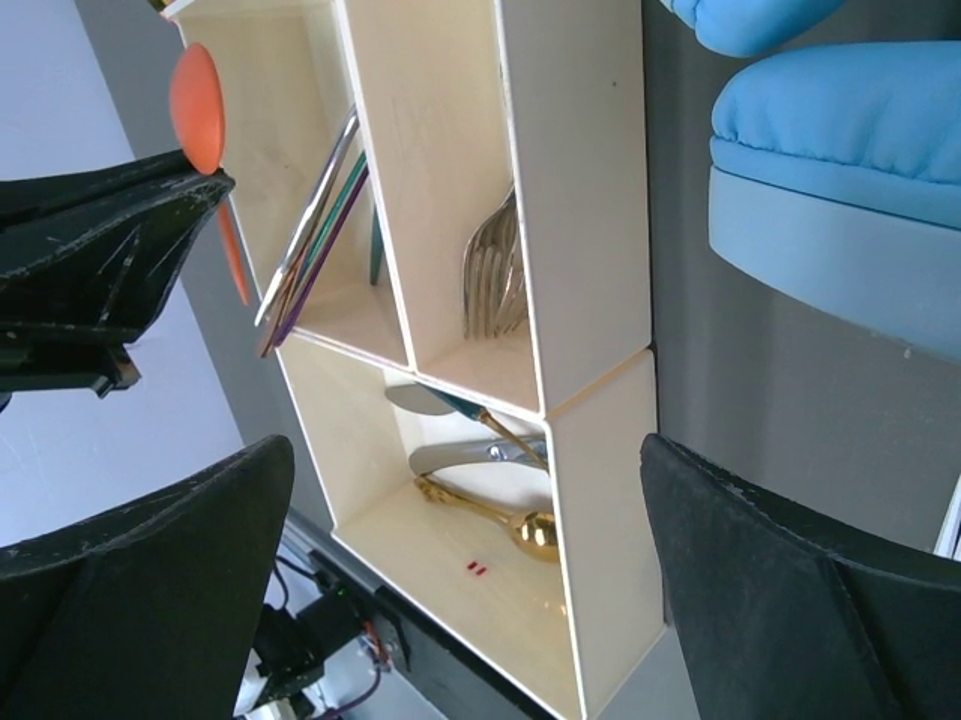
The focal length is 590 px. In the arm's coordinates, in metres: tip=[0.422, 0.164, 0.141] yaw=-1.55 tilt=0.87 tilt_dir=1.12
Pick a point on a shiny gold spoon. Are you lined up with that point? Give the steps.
Shiny gold spoon: at (532, 531)
Where the gripper would land if lowered vertically: (707, 307)
Error right in the image ~ -0.068 m
Error up in the image ~ -0.162 m
Image right, in the arm's axes = (cos(yaw), sin(yaw)) = (cos(-1.55), sin(-1.55)) = (0.021, -1.000)
Image up, in the arm's axes = (-sin(yaw), cos(yaw)) = (1.000, 0.021)
Move = error right * image right + error up * image up = -0.068 * (0.021, -1.000) + (-0.162) * (1.000, 0.021) = (-0.163, 0.065) m
Target = tip + move = (0.422, 0.164) + (-0.163, 0.065) = (0.259, 0.229) m
Length of the move = sqrt((-0.163)**2 + 0.065**2) = 0.175 m
Lined up (within 0.02 m)? 0.175 >= 0.02, so no
